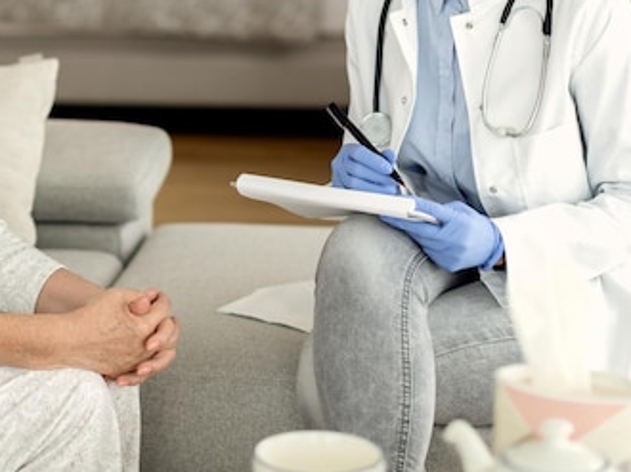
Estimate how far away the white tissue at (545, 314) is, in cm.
123.4
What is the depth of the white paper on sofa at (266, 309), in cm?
245.9
